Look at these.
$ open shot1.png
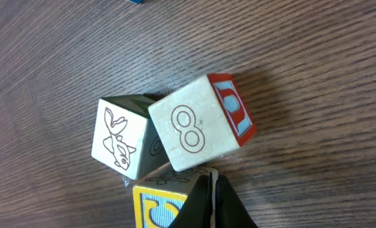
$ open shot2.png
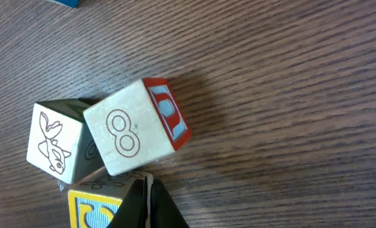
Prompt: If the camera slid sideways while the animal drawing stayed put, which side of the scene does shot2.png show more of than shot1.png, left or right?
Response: right

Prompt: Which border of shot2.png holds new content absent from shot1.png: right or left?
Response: right

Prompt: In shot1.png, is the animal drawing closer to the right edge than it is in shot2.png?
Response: yes

